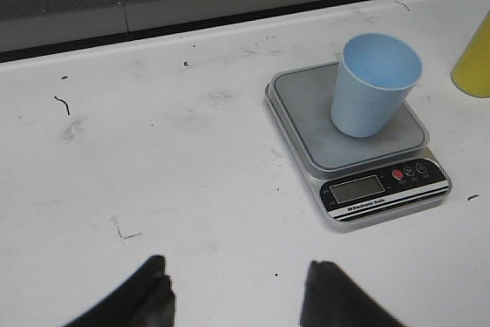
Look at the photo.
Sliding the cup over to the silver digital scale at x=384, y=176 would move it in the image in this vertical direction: down.
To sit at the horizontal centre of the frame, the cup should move left.
